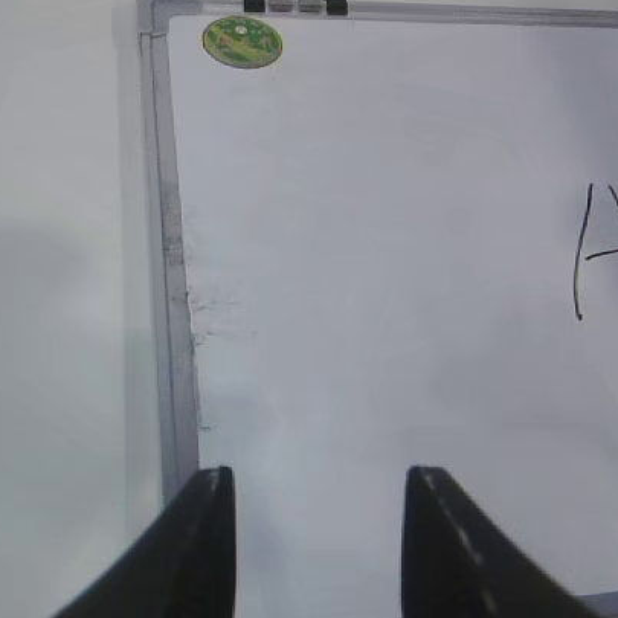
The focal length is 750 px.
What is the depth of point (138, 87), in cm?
48.6
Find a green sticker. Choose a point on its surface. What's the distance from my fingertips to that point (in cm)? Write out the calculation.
Where the fingertips would meet: at (323, 546), depth ≈ 12.0 cm
Green sticker: at (247, 43), depth ≈ 51.3 cm
Ahead = object depth - fingertip depth = 51.3 - 12.0 = 39.3 cm
Right of the fingertips ≈ -4.3 cm
Down from the fingertips ≈ -22.7 cm
Straight-line distance = sqrt(ahead^2 + right^2 + down^2) = sqrt(39.3^2 + (-4.3)^2 + (-22.7)^2) = 45.6 cm
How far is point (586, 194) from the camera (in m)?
0.481
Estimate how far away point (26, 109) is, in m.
0.463
